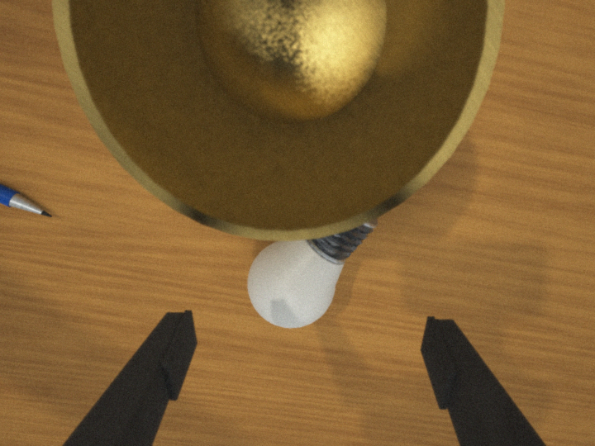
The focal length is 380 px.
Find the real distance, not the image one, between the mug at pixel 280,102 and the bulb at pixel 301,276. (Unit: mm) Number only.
80
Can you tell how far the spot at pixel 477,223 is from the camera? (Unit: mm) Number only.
207
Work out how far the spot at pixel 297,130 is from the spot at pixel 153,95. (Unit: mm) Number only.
73
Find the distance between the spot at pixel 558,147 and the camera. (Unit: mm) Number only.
186
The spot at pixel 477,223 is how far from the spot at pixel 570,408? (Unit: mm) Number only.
191
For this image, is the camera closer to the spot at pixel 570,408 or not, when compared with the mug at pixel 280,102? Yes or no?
No.
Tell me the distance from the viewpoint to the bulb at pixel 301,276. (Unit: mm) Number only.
177
